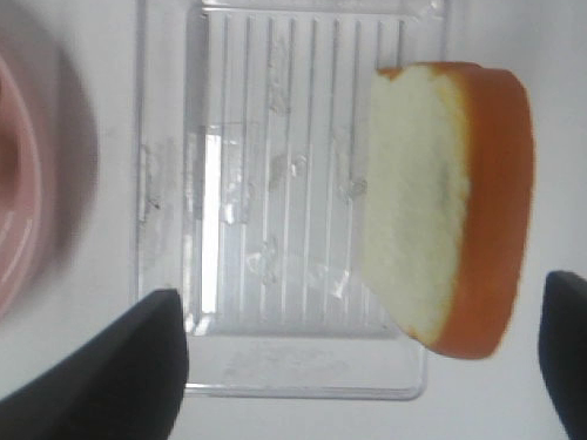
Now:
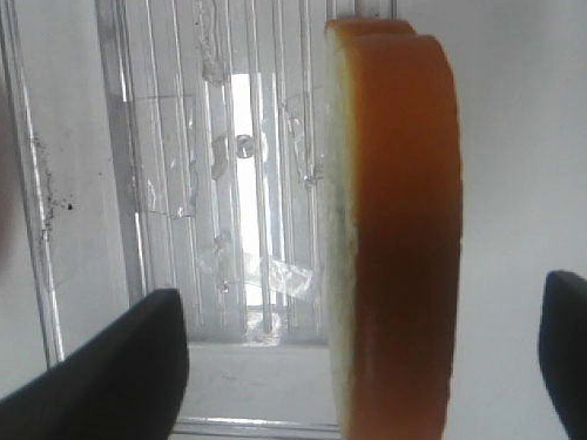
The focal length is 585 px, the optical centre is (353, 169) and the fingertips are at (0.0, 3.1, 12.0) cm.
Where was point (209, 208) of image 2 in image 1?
[261, 216]
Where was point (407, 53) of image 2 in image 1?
[497, 80]
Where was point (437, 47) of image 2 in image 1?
[510, 74]
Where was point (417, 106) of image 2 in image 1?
[508, 111]
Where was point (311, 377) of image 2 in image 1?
[342, 359]
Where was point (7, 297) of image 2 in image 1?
[62, 296]
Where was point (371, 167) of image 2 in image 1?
[481, 147]
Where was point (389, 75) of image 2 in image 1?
[488, 92]
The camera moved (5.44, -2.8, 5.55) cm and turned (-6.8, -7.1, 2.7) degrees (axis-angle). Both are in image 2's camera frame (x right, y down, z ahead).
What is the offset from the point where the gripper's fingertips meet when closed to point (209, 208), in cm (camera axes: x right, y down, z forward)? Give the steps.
Same point in image 1: (261, 216)
Lens distortion: small
With the camera's turn undone = (261, 216) rotated by (6.8, 7.1, -2.7) degrees = (335, 149)
Disparity in x = 335 − 209 = 126 px
Pixels from centre = 335 − 353 = -18 px
Depth = (focal length × move right − pixels from centre × move ahead) / disparity = (585 × 5.44 − (-18) × 5.55) / 126 = (3182.4 − (-99.9)) / 126 = 3282.3 / 126 = 26.1 cm
Right of the camera = (x − centre x) × depth / focal length = (209 − 353) × 26.1 / 585 = -6.4 cm
Down from the camera = (y − centre y) × depth / focal length = (208 − 169) × 26.1 / 585 = 1.7 cm
Offset = (right, down, depth) − fingertips = (-6.4, 1.7, 26.1) − (0.0, 3.1, 12.0) = (-6.4, -1.4, 14.1) cm
Is that point where the fingertips would close? no
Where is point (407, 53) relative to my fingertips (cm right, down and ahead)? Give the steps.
Same point in image 1: (497, 80)
Lens distortion: small
With the camera's turn undone = (497, 80) rotated by (6.8, 7.1, -2.7) degrees = (575, -7)
Disparity in x = 575 − 407 = 168 px
Pixels from centre = 575 − 353 = 222 px
Depth = (focal length × move right − pixels from centre × move ahead) / disparity = (585 × 5.44 − 222 × 5.55) / 168 = (3182.4 − 1232.1) / 168 = 1950.3 / 168 = 11.6 cm
Right of the camera = (x − centre x) × depth / focal length = (407 − 353) × 11.6 / 585 = 1.1 cm
Down from the camera = (y − centre y) × depth / focal length = (53 − 169) × 11.6 / 585 = -2.3 cm
Offset = (right, down, depth) − fingertips = (1.1, -2.3, 11.6) − (0.0, 3.1, 12.0) = (1.1, -5.4, -0.4) cm
Is that point where the fingertips would close? no
